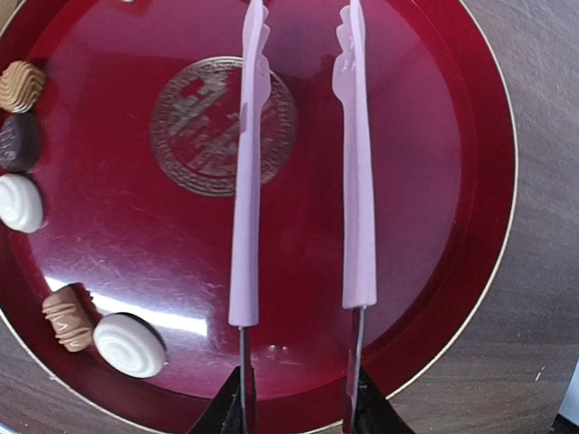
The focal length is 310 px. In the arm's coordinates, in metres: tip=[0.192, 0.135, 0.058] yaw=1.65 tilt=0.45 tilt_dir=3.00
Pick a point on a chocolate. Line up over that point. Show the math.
Chocolate: at (63, 309)
Going straight down, the gripper lands at: (287, 329)
Offset right in the image ≈ -0.110 m
Offset up in the image ≈ 0.012 m
Image right, in the arm's axes = (cos(yaw), sin(yaw)) = (cos(1.65), sin(1.65)) = (-0.079, 0.997)
Image up, in the arm's axes = (-sin(yaw), cos(yaw)) = (-0.997, -0.079)
Move = offset right × image right + offset up × image up = -0.110 × (-0.079, 0.997) + 0.012 × (-0.997, -0.079) = (-0.003, -0.111) m
Target = tip + move = (0.192, 0.135) + (-0.003, -0.111) = (0.189, 0.024) m
Distance to move = √((-0.003)² + (-0.111)²) = 0.111 m
Lined up to begin with (within 0.02 m)? 0.111 ≥ 0.02, so no
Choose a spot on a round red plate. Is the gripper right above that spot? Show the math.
Round red plate: at (136, 231)
Going straight down, the gripper lands at: (287, 329)
Offset right in the image ≈ -0.072 m
Offset up in the image ≈ 0.050 m
Image right, in the arm's axes = (cos(yaw), sin(yaw)) = (cos(1.65), sin(1.65)) = (-0.079, 0.997)
Image up, in the arm's axes = (-sin(yaw), cos(yaw)) = (-0.997, -0.079)
Move = offset right × image right + offset up × image up = -0.072 × (-0.079, 0.997) + 0.050 × (-0.997, -0.079) = (-0.044, -0.076) m
Target = tip + move = (0.192, 0.135) + (-0.044, -0.076) = (0.148, 0.059) m
Distance to move = √((-0.044)² + (-0.076)²) = 0.088 m
Lined up (within 0.02 m)? 0.088 ≥ 0.02, so no
